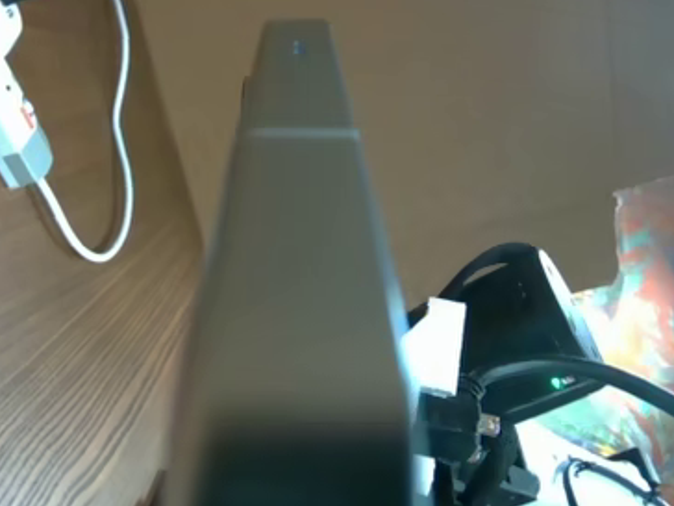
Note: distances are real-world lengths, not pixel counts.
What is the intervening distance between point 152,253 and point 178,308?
0.309 ft

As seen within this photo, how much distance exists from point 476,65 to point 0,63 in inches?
25.10

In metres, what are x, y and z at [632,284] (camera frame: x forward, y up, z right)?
(2.520, -0.132, 1.196)

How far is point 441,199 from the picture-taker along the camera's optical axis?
931 millimetres

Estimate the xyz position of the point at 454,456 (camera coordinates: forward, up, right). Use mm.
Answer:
(150, -51, 29)

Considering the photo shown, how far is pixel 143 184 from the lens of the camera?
763 mm

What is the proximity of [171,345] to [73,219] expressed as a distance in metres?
0.245

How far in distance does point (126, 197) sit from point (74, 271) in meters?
0.163

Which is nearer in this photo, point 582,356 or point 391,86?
point 582,356

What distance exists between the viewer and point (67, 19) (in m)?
0.638

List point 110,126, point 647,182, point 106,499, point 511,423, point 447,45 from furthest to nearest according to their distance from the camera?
point 647,182, point 447,45, point 110,126, point 106,499, point 511,423

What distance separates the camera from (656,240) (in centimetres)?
247.4

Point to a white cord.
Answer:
(89, 254)

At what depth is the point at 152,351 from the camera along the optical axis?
688 mm

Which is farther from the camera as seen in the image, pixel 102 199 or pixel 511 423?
pixel 102 199

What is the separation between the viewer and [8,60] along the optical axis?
1.662ft

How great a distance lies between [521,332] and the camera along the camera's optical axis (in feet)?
0.763

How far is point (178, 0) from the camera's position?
86.4 cm
